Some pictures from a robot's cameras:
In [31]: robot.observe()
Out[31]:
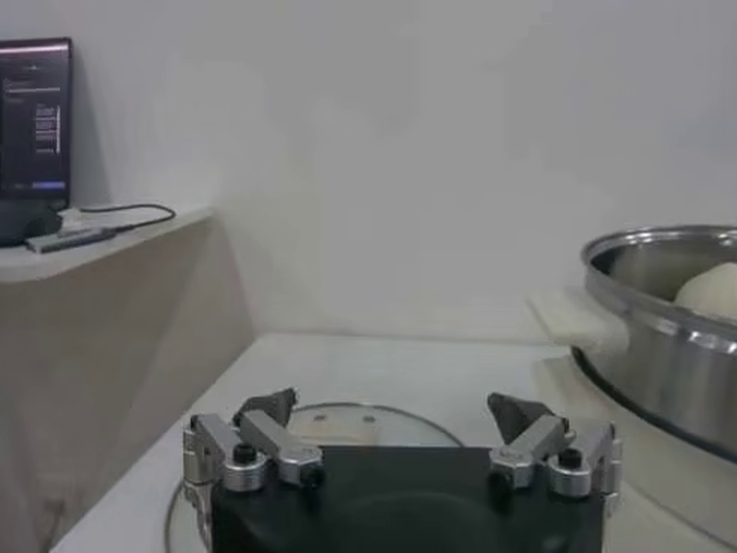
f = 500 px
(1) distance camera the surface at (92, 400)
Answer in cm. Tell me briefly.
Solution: It's roughly 92.5 cm from the lens.
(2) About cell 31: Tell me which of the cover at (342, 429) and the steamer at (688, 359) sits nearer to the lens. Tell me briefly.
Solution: The steamer.
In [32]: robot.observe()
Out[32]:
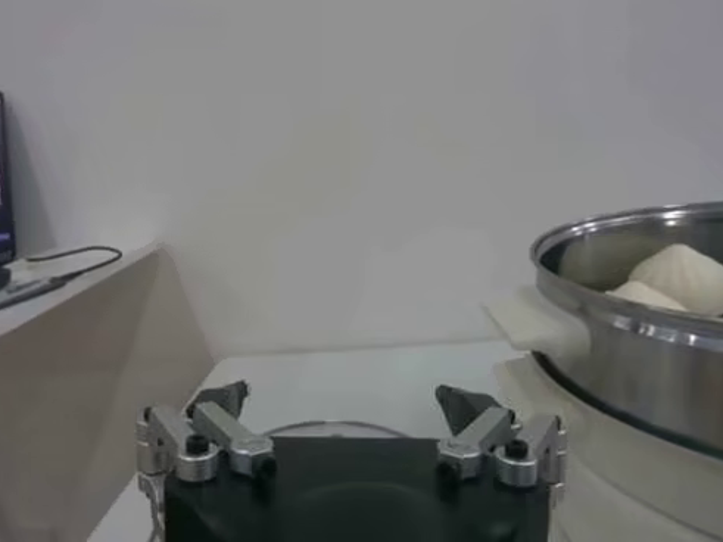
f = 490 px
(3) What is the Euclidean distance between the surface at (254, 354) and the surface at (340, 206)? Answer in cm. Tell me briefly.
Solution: They're about 27.9 cm apart.
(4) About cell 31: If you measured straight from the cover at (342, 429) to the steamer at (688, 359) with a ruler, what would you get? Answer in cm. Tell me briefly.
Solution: 36.2 cm
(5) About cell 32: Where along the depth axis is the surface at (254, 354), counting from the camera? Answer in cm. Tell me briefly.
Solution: It's 77.6 cm away.
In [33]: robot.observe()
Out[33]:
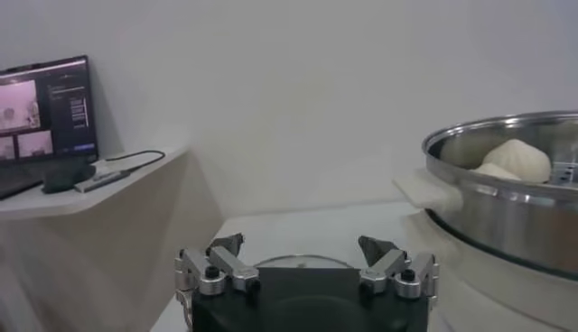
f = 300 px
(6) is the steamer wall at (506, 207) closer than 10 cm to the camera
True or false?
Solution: false
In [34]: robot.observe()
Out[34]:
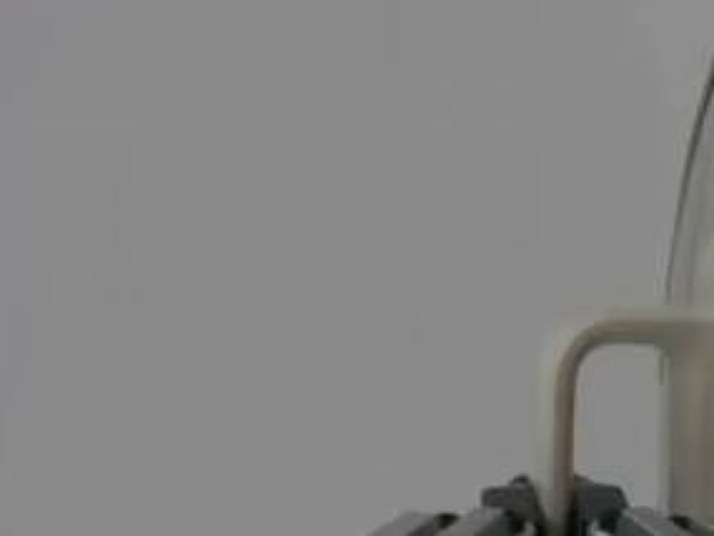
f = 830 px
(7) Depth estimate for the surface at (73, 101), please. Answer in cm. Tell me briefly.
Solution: Roughly 55.9 cm from the viewpoint.
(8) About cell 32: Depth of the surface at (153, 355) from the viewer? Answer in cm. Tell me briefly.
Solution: It's about 79.6 cm away.
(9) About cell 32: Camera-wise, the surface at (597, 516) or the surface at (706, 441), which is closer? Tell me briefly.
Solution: Going with the surface at (706, 441).
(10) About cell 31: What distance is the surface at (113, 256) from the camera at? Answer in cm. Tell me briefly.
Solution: It's 83.5 cm away.
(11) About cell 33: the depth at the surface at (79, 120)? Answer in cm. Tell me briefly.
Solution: Roughly 73.7 cm.
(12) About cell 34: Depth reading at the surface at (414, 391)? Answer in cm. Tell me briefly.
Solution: Maybe 54.3 cm.
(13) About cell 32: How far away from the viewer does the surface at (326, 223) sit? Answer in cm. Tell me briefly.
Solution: It's roughly 71.5 cm from the lens.
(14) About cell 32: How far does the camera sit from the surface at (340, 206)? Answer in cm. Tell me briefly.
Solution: 70.8 cm from the camera.
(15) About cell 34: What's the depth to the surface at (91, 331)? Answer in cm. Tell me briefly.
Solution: Maybe 56.1 cm.
